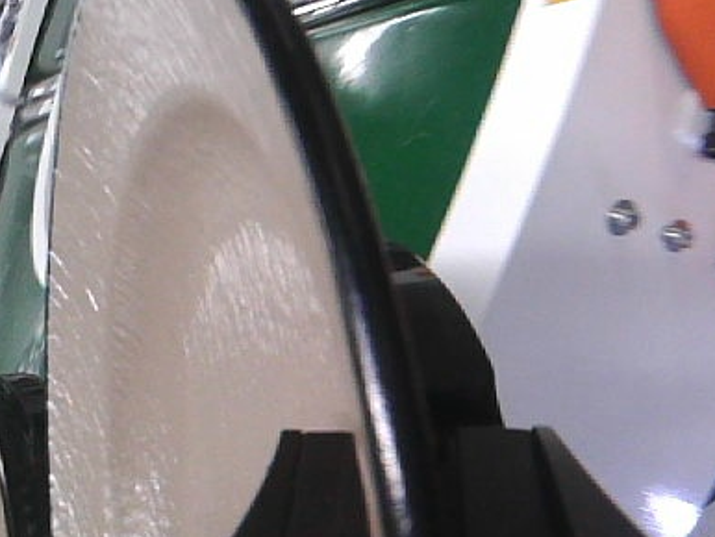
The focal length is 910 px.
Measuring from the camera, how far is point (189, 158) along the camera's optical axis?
0.626ft

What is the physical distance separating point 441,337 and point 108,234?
0.428 feet

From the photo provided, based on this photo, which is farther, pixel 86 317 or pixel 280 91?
pixel 86 317

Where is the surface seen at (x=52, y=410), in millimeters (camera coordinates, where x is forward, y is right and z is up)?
(251, -81, -38)

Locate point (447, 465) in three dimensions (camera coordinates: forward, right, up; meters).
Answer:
(0.102, 0.010, -0.022)

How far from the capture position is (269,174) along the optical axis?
16.1cm

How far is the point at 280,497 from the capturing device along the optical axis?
96 millimetres

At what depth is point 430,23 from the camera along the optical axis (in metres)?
0.624

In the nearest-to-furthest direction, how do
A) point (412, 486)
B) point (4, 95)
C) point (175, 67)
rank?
point (412, 486) < point (175, 67) < point (4, 95)

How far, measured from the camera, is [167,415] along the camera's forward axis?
0.223 m

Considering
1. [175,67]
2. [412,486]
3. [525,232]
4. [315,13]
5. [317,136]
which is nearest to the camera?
[412,486]

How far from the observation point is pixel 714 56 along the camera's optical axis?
0.381 meters

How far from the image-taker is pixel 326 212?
9.6 centimetres

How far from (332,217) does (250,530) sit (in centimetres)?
3.2

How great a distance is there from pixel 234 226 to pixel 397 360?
0.334ft

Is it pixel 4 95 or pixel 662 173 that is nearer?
pixel 662 173

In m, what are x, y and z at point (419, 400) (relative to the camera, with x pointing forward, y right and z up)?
(0.091, 0.006, -0.013)

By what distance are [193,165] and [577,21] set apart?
0.707ft

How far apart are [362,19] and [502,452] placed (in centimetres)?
64.6

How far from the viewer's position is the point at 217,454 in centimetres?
20.4

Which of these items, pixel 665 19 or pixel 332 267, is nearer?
pixel 332 267

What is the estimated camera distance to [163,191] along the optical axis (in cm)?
20.7

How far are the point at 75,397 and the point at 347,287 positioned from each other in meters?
0.176
